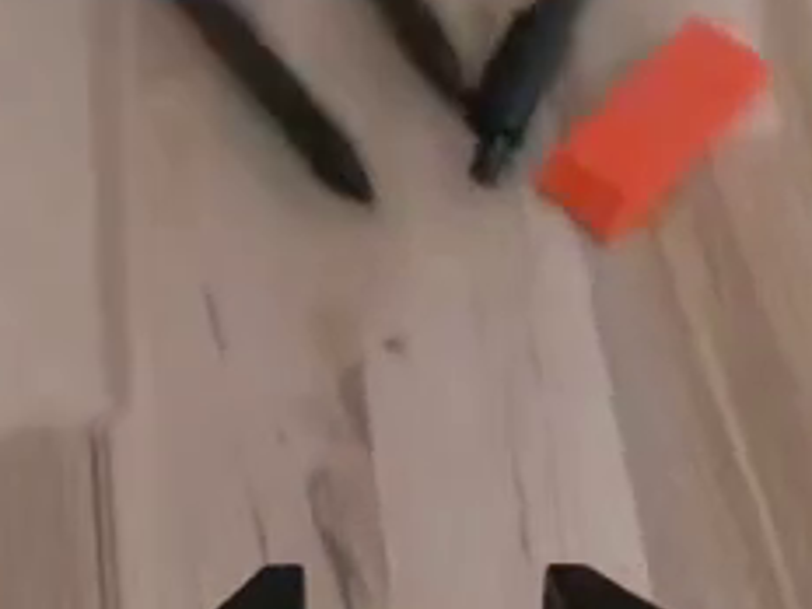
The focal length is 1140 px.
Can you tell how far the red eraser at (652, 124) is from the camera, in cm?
22 centimetres
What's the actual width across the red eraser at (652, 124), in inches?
1 inch
